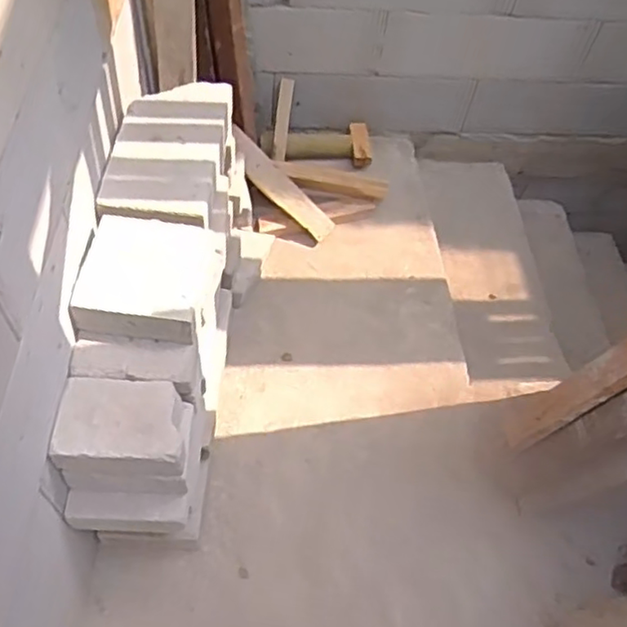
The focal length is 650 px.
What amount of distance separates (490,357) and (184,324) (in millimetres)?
1031

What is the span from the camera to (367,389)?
5.217 feet

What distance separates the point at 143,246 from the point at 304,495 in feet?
2.177

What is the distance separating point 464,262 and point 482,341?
0.842 feet

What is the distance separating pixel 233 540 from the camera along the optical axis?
4.430 ft

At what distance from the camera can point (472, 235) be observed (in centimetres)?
201.9

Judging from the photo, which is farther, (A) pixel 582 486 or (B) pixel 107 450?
(A) pixel 582 486

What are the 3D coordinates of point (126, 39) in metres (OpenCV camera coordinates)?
(-0.378, -0.552, 1.313)

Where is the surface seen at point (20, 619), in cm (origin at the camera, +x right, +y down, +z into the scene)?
(-40.8, 42.5, 90.5)

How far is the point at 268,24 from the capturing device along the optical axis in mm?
1703

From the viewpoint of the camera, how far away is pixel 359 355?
5.359 ft

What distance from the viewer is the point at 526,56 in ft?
6.167

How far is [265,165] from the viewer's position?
1.734 m

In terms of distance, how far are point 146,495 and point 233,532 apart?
0.346 metres

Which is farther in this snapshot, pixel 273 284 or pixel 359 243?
pixel 359 243

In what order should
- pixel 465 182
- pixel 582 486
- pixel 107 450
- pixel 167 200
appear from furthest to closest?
pixel 465 182 → pixel 582 486 → pixel 167 200 → pixel 107 450

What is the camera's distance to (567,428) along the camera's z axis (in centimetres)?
121.1

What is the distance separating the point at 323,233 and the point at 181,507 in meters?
0.909

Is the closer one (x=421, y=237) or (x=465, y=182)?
(x=421, y=237)

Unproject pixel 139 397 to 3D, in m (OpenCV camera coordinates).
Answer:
(-0.275, 0.134, 1.029)

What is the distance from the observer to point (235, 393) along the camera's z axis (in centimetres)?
152.5

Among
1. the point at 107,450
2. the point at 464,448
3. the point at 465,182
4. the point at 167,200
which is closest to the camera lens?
the point at 107,450

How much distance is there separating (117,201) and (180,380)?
13.56 inches
